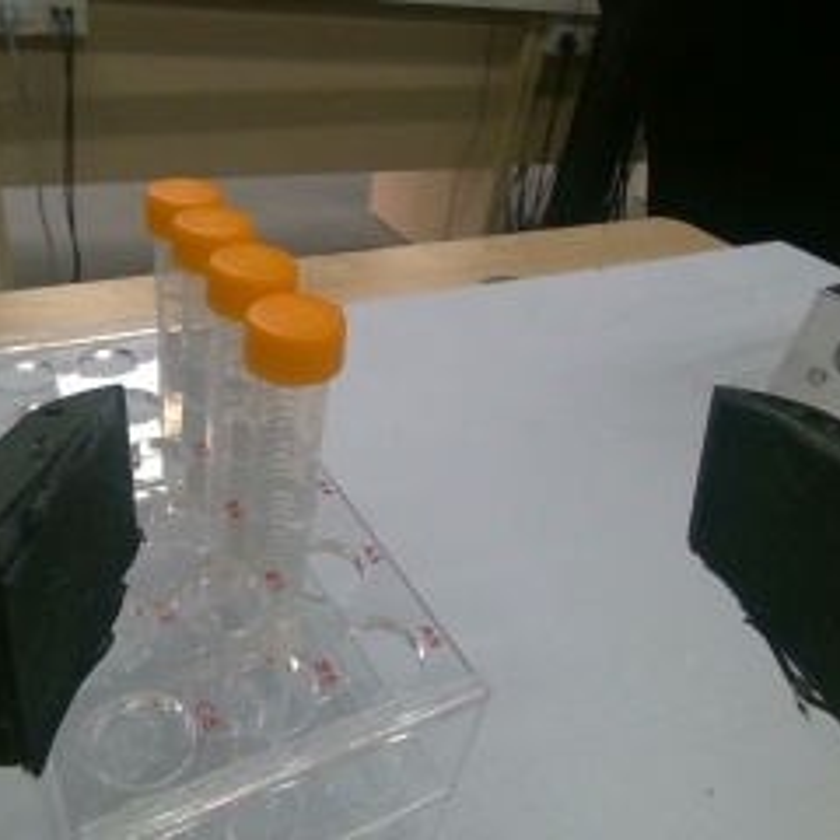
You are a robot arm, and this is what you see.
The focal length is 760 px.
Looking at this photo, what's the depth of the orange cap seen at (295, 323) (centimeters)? About 15.1 cm.
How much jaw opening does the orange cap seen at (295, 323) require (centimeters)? I'd put it at 1.9 cm.
